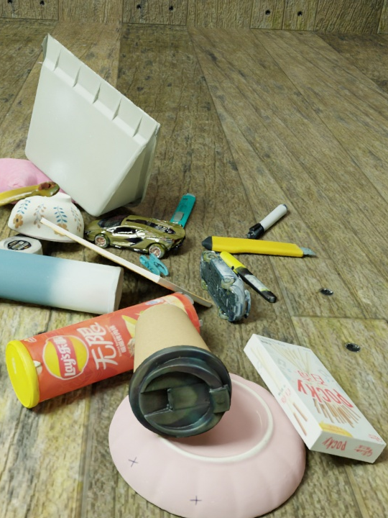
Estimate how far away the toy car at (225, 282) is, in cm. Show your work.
Edges: (205, 250), (243, 319)
True size parallel to the image plane ≈ 10.3 cm
Apparent size = √((243 − 205)² + (319 − 250)²) = 79 px
Focal length ≈ 660 px
Distance from the camera = focal length × true size ÷ apparent size = 660 × 10.3 ÷ 79 = 86.1 cm
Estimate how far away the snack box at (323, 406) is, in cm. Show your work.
Edges: (259, 335), (359, 460)
True size parallel to the image plane ≈ 16.5 cm
Apparent size = √((359 − 259)² + (460 − 335)²) = 160 px
Distance from the camera = focal length × true size ÷ apparent size = 660 × 16.5 ÷ 160 = 68.1 cm
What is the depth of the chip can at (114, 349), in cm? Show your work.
Edges: (9, 378), (194, 308)
True size parallel to the image plane ≈ 21.8 cm
Apparent size = √((194 − 9)² + (378 − 308)²) = 198 px
Distance from the camera = focal length × true size ÷ apparent size = 660 × 21.8 ÷ 198 = 72.7 cm
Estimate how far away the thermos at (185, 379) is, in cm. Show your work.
Edges: (170, 304), (170, 438)
True size parallel to the image plane ≈ 12.8 cm
Apparent size = 438 − 304 = 134 px
Distance from the camera = focal length × true size ÷ apparent size = 660 × 12.8 ÷ 134 = 63.0 cm
